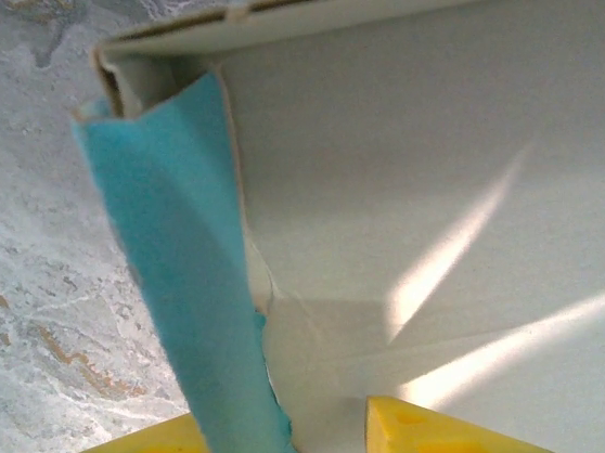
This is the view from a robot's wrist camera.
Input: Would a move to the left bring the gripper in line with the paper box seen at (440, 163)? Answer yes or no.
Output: no
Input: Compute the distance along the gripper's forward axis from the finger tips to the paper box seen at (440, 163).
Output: 0.037 m
